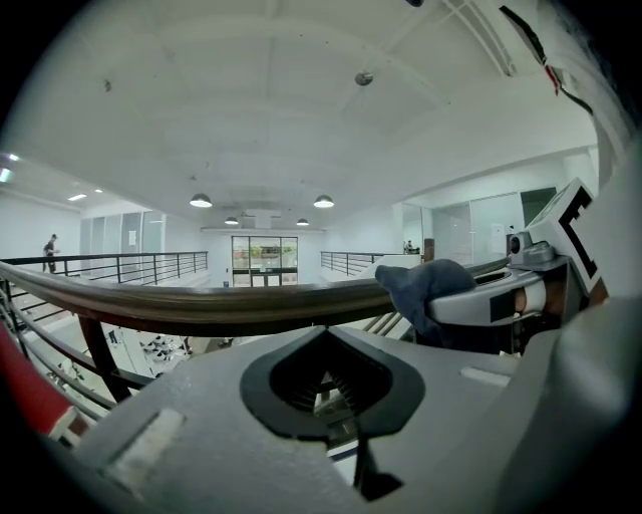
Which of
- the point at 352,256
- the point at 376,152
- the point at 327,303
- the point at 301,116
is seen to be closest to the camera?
the point at 327,303

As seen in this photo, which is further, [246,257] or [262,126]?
[246,257]

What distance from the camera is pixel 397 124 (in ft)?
7.83

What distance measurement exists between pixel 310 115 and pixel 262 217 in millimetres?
4073

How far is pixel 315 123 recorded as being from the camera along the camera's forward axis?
252.4 cm

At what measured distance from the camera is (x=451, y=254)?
3422mm

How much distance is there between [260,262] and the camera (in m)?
7.35

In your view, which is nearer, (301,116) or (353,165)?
(301,116)

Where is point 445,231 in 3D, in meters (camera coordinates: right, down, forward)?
(3.480, -0.593, 3.623)

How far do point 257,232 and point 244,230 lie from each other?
659 millimetres

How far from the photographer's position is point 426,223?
3.90 meters

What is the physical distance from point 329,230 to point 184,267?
6314 millimetres

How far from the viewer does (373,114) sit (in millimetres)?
2235

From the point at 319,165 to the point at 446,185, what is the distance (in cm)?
311.8

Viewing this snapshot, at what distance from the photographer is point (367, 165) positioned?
374.2cm

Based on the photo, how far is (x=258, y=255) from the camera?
7.32m

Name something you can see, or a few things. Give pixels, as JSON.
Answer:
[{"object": "cloth", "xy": [421, 287]}, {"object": "handrail", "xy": [201, 302]}]

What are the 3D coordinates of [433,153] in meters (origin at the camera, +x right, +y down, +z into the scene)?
(1.881, -1.699, 1.976)
